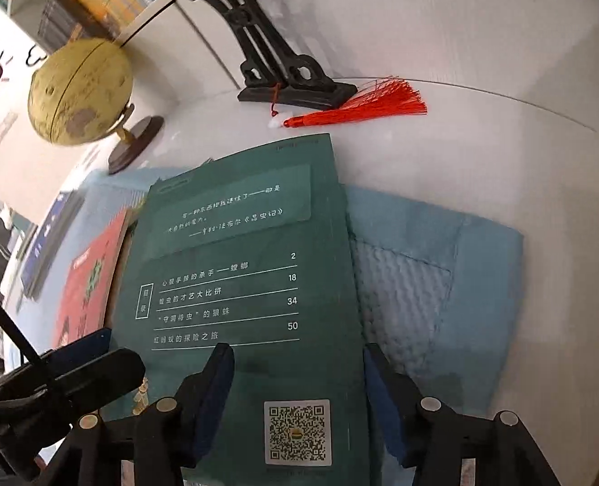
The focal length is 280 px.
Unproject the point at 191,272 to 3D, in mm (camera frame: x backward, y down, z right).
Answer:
(-156, 16, -64)

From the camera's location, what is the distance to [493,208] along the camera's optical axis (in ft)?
0.42

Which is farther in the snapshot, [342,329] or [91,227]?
[91,227]

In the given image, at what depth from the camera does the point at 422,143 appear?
0.17 m

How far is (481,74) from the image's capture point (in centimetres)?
17.0

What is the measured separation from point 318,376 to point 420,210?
0.10 metres

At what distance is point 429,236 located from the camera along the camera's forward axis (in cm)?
13.1

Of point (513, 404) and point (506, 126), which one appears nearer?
point (513, 404)

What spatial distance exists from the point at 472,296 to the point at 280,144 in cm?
16.3

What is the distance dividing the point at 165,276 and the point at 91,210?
31.7cm

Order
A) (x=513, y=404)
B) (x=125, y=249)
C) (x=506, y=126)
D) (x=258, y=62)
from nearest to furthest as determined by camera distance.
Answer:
(x=513, y=404)
(x=506, y=126)
(x=125, y=249)
(x=258, y=62)

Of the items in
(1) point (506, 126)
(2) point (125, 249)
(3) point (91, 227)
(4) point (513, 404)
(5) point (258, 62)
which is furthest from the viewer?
(3) point (91, 227)

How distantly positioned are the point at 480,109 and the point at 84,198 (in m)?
0.59

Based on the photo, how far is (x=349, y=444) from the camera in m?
0.09

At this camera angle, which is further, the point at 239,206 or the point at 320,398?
the point at 239,206

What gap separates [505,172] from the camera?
0.14m

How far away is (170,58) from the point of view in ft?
1.05

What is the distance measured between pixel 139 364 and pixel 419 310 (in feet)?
0.41

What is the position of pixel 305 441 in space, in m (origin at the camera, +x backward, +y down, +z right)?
(-0.092, 0.079, 0.003)

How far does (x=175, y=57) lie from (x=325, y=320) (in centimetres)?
41.7

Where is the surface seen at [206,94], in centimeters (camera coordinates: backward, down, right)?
(-38.0, -24.0, -14.3)

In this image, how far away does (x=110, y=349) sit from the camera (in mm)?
149

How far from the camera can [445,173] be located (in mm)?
154
